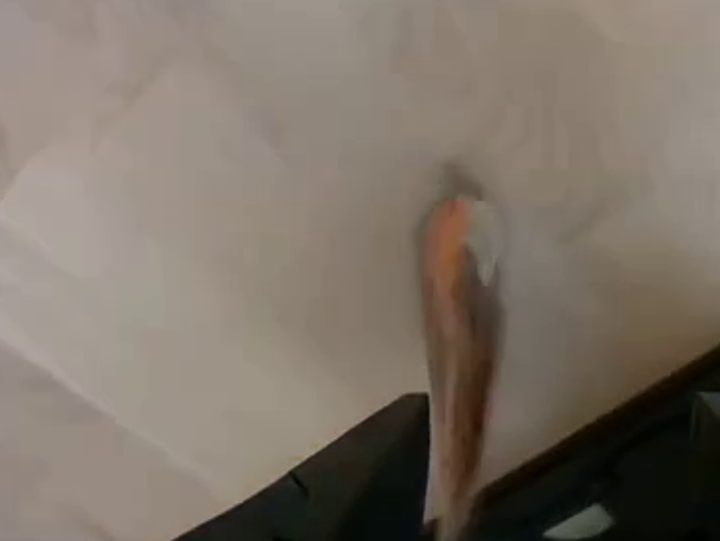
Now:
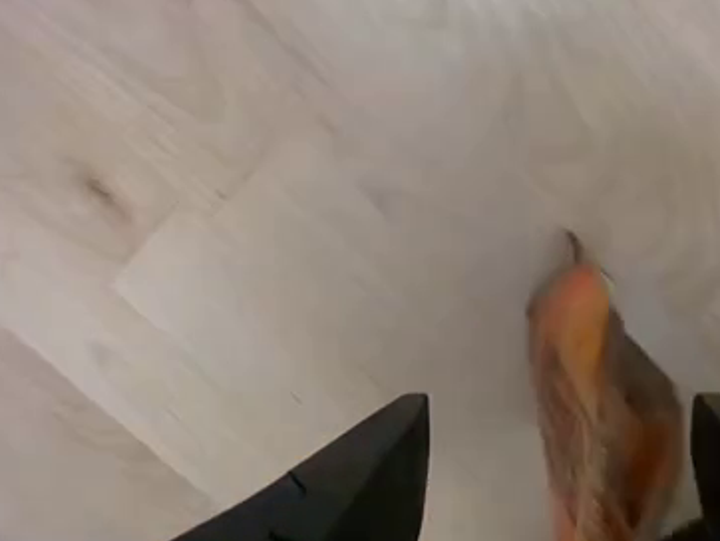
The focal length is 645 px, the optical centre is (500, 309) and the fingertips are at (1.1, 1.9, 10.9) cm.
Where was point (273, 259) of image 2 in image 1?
[159, 185]
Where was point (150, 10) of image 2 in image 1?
out of view
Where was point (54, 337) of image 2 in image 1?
out of view
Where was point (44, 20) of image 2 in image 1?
out of view
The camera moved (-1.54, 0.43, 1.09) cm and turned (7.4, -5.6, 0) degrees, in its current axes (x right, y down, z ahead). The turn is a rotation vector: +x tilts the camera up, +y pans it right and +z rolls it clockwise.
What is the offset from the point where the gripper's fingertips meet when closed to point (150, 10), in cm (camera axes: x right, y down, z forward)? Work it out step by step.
Same point in image 1: out of view, so can't triangulate
Depth by eye: about 18.7 cm
Right of the camera: about -10.3 cm
Down from the camera: about -8.8 cm
Offset = (right, down, depth) - fingertips = (-10.3, -8.8, 18.7) - (1.1, 1.9, 10.9) = (-11.4, -10.7, 7.8) cm
Would the fingertips close on that exact spot? no
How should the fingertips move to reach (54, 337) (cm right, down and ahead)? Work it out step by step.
Same point in image 1: out of view, so can't triangulate
Depth by eye: about 23.3 cm
Right of the camera: about -16.3 cm
Down from the camera: about 1.0 cm
Offset = (right, down, depth) - fingertips = (-16.3, 1.0, 23.3) - (1.1, 1.9, 10.9) = (-17.4, -0.9, 12.4) cm
Would the fingertips close on that exact spot? no
